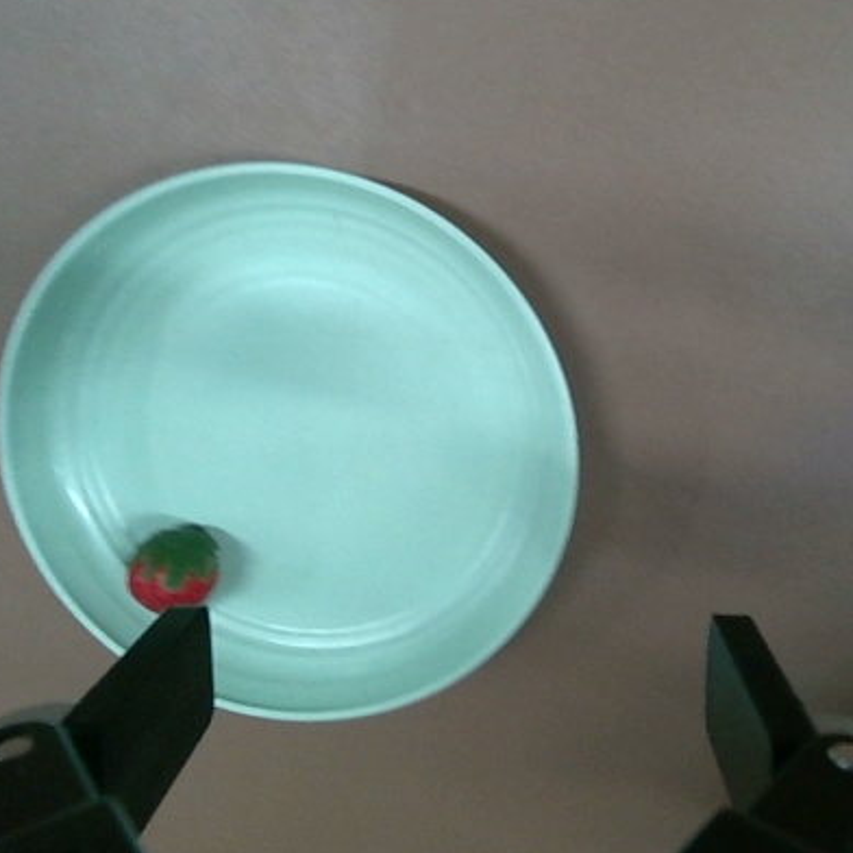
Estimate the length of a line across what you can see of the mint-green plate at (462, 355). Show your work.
True span ~ 19.9 cm
Edges: (21, 305), (555, 571)
Apparent span = sqrt((555 - 21)**2 + (571 - 305)**2) = 597 px
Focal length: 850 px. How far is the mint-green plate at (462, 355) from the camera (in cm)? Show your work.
Depth = focal length * true span / apparent span = 850 * 19.9 / 597 = 28.3 cm
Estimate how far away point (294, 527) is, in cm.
31.3
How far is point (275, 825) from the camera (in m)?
0.35
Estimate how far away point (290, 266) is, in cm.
29.2
